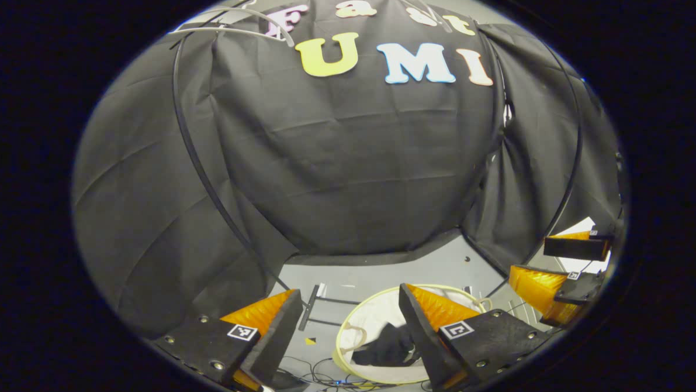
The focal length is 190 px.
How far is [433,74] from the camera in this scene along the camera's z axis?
0.617 m

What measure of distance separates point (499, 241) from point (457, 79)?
1.096 meters

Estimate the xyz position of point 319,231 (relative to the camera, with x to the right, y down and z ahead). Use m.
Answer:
(-0.163, 0.233, 1.059)

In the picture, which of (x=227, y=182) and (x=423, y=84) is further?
(x=227, y=182)

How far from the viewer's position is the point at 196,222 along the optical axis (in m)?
0.653

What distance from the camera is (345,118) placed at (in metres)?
0.753

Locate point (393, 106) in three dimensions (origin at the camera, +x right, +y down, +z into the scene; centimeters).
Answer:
(19.6, -43.8, 70.8)

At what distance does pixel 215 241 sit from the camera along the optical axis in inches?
29.40

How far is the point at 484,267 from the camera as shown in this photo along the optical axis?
89.4 centimetres

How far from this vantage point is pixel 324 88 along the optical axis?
2.271 feet

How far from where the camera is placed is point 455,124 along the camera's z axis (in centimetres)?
69.0

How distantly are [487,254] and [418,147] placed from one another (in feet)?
3.018

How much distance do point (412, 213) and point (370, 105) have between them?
0.637 meters

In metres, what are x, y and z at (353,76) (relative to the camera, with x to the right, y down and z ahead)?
(0.022, -0.597, 0.666)

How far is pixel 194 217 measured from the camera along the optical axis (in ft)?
2.120

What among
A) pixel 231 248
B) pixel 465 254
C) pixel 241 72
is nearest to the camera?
pixel 241 72

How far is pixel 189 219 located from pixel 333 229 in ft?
2.555

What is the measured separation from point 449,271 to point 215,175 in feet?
4.770

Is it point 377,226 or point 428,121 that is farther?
point 377,226

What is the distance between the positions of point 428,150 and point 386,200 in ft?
1.118

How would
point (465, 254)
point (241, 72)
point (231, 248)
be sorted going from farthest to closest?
point (465, 254)
point (231, 248)
point (241, 72)

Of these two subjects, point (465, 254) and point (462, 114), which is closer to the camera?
point (462, 114)

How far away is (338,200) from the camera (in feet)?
3.085
